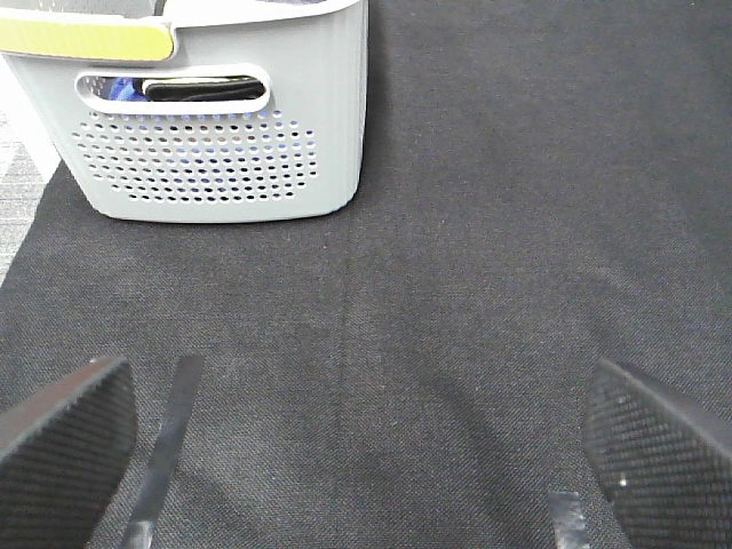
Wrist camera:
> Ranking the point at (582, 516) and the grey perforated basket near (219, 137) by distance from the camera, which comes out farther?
the grey perforated basket near (219, 137)
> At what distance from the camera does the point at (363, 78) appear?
41.0 cm
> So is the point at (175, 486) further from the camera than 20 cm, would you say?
yes
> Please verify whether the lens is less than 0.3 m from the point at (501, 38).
no
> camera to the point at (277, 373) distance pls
38.3 cm
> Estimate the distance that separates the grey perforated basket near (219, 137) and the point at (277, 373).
16.7 cm
